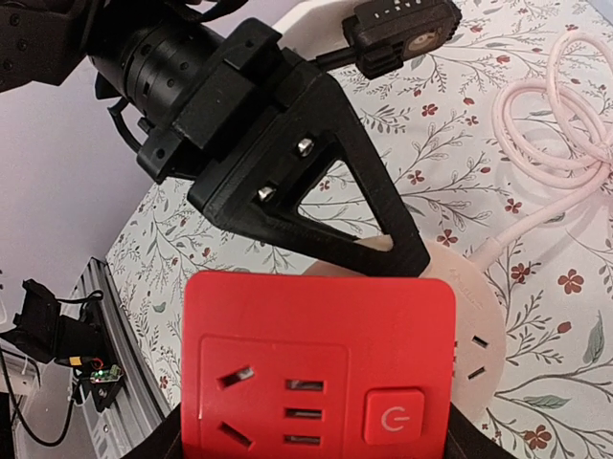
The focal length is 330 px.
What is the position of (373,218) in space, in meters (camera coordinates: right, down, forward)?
(0.052, -0.008, 0.258)

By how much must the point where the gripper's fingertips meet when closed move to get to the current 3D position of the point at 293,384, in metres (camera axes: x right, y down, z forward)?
(-0.004, -0.021, -0.033)

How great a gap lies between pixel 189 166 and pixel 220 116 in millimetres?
26

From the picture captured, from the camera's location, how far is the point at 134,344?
34.3 centimetres

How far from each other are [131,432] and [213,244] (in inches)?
9.44

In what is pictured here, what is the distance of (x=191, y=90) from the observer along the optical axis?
0.315 feet

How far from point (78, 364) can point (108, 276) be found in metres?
0.173

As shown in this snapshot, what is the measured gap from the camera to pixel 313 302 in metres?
0.063

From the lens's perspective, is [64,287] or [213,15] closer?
[213,15]

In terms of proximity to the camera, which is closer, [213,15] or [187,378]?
[187,378]

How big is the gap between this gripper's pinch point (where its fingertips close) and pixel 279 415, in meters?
0.038

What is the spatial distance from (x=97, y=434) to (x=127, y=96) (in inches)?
16.29

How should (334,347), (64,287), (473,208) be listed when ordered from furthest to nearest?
1. (64,287)
2. (473,208)
3. (334,347)

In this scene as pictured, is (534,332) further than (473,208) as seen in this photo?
No

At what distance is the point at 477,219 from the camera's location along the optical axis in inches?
8.29

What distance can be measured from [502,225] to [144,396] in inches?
14.83

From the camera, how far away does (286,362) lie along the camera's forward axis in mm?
61

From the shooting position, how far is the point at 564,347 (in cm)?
14.1

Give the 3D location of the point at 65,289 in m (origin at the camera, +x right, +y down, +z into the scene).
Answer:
(-0.484, 0.123, 0.522)

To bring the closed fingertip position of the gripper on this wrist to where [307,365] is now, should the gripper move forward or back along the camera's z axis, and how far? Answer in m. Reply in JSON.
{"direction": "back", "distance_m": 0.032}

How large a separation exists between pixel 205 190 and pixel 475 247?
177 millimetres

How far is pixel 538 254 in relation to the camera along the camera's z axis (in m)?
0.175

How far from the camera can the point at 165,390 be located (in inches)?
11.17

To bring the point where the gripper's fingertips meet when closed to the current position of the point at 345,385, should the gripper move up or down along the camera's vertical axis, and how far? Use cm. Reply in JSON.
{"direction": "up", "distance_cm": 2.1}

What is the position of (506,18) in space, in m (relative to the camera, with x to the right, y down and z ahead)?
(0.236, -0.250, 0.284)

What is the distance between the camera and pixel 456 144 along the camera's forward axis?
0.812 ft

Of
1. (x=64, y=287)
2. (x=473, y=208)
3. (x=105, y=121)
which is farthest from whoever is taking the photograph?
(x=64, y=287)
